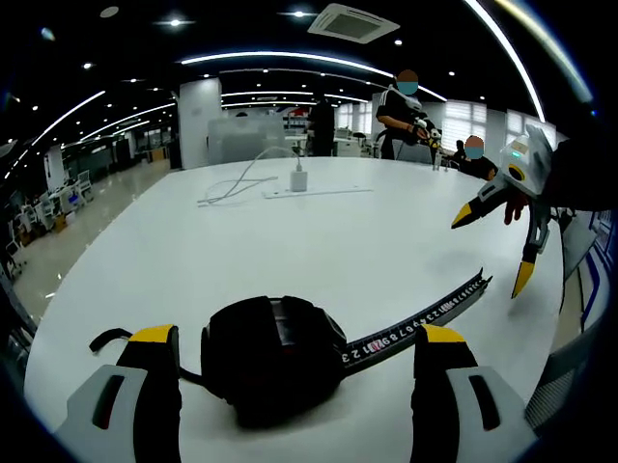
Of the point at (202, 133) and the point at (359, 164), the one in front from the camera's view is the point at (359, 164).
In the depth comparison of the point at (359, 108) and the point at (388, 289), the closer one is the point at (388, 289).
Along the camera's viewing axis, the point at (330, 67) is 11.5 ft out.
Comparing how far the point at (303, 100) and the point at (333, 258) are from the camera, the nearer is the point at (333, 258).
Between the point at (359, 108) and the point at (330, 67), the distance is 6.2 ft.
